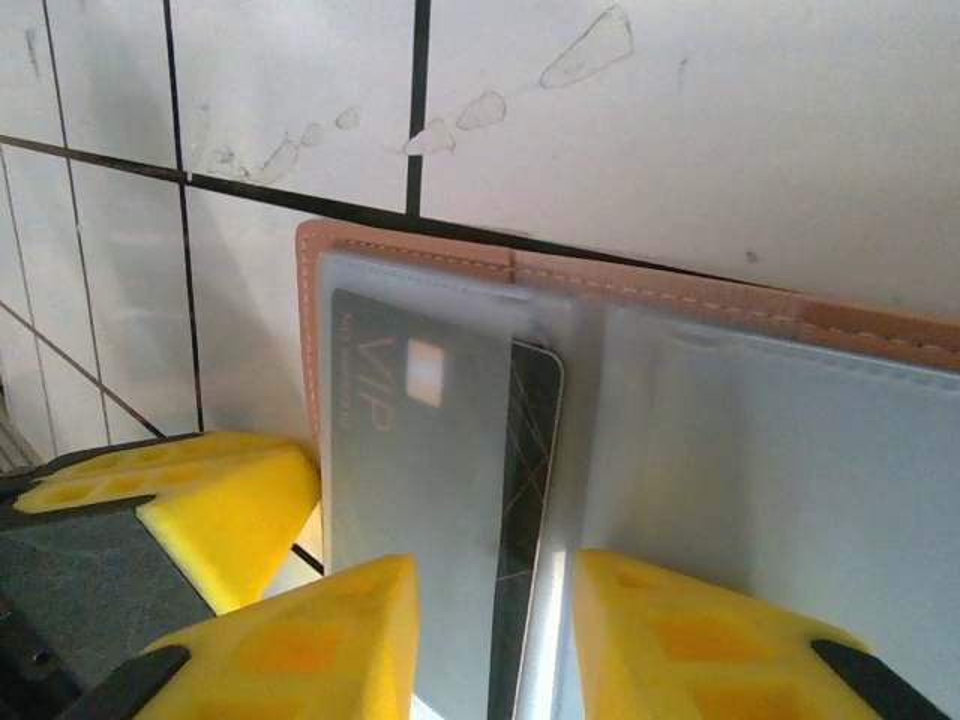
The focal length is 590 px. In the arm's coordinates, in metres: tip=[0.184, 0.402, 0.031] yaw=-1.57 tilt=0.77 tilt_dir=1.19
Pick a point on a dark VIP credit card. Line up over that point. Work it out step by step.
Dark VIP credit card: at (435, 450)
Where the gripper would land: (530, 560)
Offset right in the picture ≈ -0.020 m
Offset up in the picture ≈ 0.016 m
Picture right, in the arm's axes = (cos(yaw), sin(yaw)) = (cos(-1.57), sin(-1.57)) = (0.001, -1.000)
Picture up, in the arm's axes = (-sin(yaw), cos(yaw)) = (1.000, 0.001)
Move = offset right · picture right + offset up · picture up = -0.020 · (0.001, -1.000) + 0.016 · (1.000, 0.001) = (0.016, 0.020) m
Target = tip + move = (0.184, 0.402) + (0.016, 0.020) = (0.200, 0.422) m
Distance to move = √(0.016² + 0.020²) = 0.026 m
Already lined up (within 0.02 m)? 0.026 ≥ 0.02, so no
